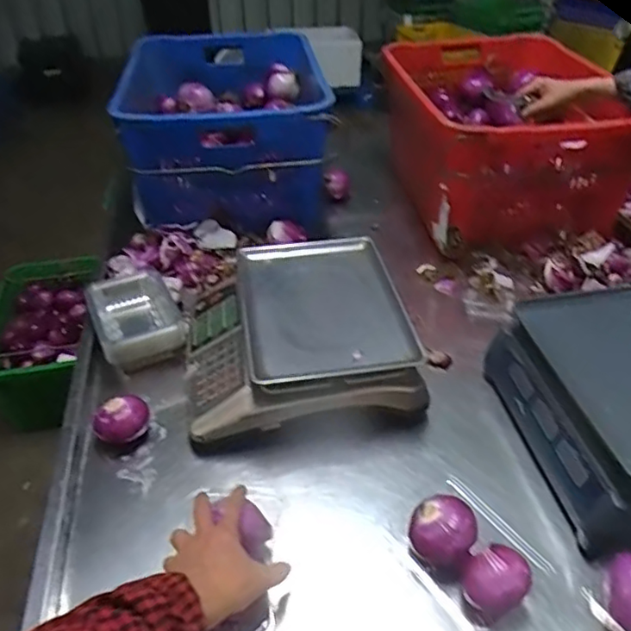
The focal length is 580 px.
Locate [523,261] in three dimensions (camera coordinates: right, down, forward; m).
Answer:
(0.408, -0.106, 1.137)

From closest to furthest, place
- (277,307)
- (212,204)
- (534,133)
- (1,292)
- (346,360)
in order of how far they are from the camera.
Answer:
(346,360) < (277,307) < (534,133) < (212,204) < (1,292)

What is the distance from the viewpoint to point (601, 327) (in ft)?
2.54

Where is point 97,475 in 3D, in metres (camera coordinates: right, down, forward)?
(-0.299, 0.220, 0.798)

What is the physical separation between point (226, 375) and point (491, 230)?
24.11 inches

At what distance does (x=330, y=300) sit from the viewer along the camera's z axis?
91.5 centimetres

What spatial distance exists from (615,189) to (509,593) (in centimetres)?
82.2

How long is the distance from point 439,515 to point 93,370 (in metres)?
0.56

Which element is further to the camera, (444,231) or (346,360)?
(444,231)

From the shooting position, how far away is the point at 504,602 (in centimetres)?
61.2

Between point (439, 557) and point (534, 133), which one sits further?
point (534, 133)

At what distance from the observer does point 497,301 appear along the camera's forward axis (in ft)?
3.57

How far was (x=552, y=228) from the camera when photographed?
114.9cm

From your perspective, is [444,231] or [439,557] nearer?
[439,557]

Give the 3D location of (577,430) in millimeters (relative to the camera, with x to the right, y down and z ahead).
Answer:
(324, 142, 715)

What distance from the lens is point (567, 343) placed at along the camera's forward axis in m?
0.77

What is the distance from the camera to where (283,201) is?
48.44 inches

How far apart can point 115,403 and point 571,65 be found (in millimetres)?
1443

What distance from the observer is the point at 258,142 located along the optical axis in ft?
3.71

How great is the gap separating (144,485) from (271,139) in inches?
27.59

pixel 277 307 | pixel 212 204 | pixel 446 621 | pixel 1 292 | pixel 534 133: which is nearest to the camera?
pixel 446 621

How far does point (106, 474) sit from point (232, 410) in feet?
0.65

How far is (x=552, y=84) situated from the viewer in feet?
3.58
